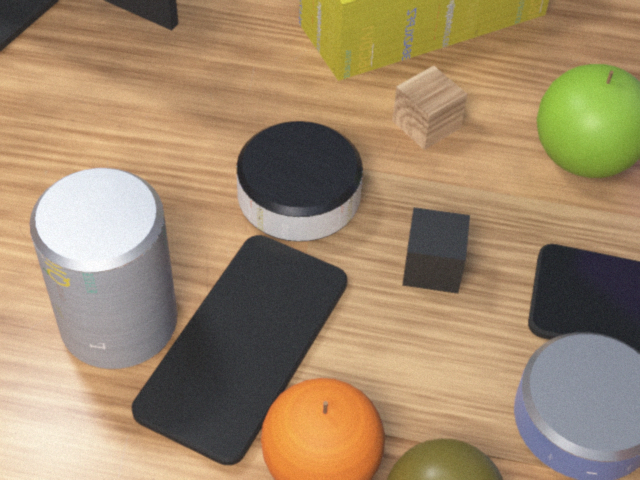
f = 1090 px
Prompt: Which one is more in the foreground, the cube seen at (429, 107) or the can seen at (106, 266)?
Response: the can

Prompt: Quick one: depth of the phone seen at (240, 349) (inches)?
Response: approx. 26.4 inches

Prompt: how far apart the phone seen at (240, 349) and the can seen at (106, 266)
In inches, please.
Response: approx. 4.7 inches

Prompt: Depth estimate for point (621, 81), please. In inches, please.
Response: approx. 28.9 inches

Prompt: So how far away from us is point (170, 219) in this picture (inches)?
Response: approx. 29.3 inches

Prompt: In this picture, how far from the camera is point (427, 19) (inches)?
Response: approx. 32.4 inches

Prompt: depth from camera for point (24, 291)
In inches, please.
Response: approx. 27.8 inches

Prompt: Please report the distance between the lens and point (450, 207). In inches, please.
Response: approx. 29.7 inches

